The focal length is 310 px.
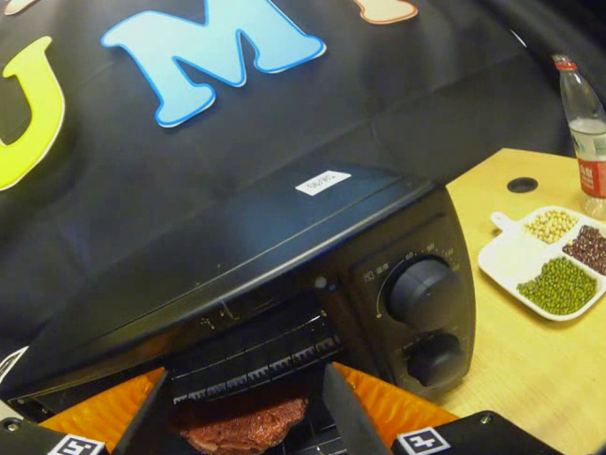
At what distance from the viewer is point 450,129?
0.515 metres

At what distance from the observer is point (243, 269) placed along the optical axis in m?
0.127

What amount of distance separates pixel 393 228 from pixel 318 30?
51.2 cm

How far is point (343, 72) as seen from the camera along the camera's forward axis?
0.461 m

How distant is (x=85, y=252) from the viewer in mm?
460

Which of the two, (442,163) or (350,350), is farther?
(442,163)

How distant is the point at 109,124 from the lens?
1.334 feet

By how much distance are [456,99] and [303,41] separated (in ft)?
1.061

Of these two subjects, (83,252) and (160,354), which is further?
(83,252)

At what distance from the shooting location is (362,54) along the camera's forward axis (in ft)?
1.504

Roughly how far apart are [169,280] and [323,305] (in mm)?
97

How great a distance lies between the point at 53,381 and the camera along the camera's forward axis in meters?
0.105

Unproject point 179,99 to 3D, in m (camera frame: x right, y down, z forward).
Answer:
(-0.191, -0.243, 0.424)

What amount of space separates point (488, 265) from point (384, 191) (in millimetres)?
224

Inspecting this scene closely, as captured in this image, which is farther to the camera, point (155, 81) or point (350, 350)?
point (155, 81)

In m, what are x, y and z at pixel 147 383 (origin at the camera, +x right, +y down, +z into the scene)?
(-0.068, 0.081, 0.107)

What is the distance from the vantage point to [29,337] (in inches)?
16.33

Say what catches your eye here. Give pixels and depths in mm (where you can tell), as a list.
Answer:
- meat patty [240,428]
- open electric oven [240,278]: 120 mm
